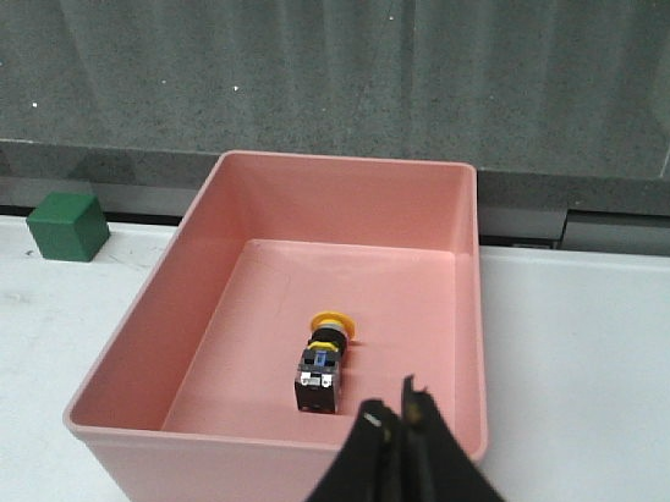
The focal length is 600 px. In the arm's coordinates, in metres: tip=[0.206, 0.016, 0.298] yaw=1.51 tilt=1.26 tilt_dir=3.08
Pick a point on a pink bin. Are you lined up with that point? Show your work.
Pink bin: pixel (184, 408)
Spot straight below the gripper: below the image
Error right in the image ~ -0.163 m
Error up in the image ~ 0.233 m
Image right, in the arm's axes = (cos(yaw), sin(yaw)) = (cos(1.51), sin(1.51)) = (0.061, 0.998)
Image up, in the arm's axes = (-sin(yaw), cos(yaw)) = (-0.998, 0.061)
Move = error right * image right + error up * image up = -0.163 * (0.061, 0.998) + 0.233 * (-0.998, 0.061) = (-0.242, -0.148) m
Target = tip + move = (0.206, 0.016) + (-0.242, -0.148) = (-0.036, -0.132) m
Distance to move = sqrt((-0.242)**2 + (-0.148)**2) = 0.284 m
Lined up (within 0.02 m)? 0.284 >= 0.02, so no
